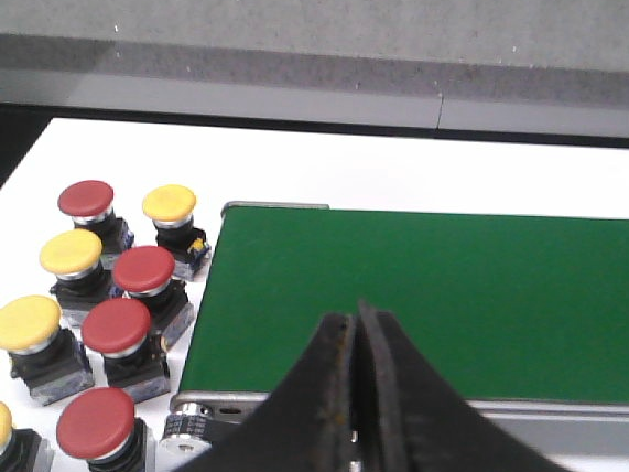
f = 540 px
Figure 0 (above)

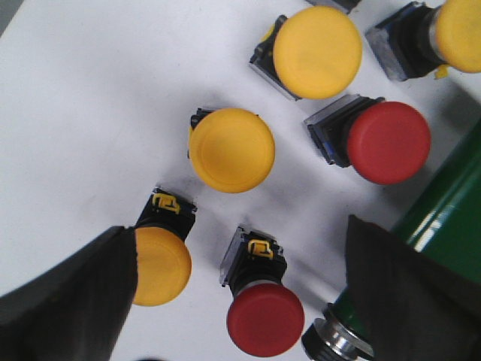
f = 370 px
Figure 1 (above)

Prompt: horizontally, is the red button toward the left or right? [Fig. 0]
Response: Left.

